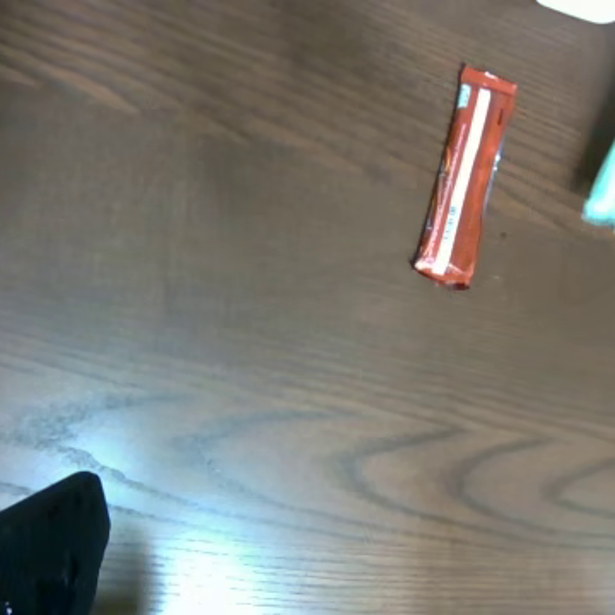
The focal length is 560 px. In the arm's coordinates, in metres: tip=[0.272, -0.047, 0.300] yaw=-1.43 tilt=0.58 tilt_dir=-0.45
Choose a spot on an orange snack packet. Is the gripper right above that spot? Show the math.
Orange snack packet: pixel (443, 258)
Where the gripper would land: (212, 361)
Gap right in the image: about 0.175 m
Gap up in the image: about 0.079 m
Image right, in the arm's axes = (cos(yaw), sin(yaw)) = (cos(-1.43), sin(-1.43)) = (0.140, -0.990)
Image up, in the arm's axes = (-sin(yaw), cos(yaw)) = (0.990, 0.140)
Move = gap right * image right + gap up * image up = 0.175 * (0.140, -0.990) + 0.079 * (0.990, 0.140) = (0.103, -0.162) m
Goal = tip + move = (0.272, -0.047) + (0.103, -0.162) = (0.375, -0.209) m
Length of the move = sqrt(0.103^2 + (-0.162)^2) = 0.192 m
Lined up (within 0.02 m)? 0.192 >= 0.02, so no
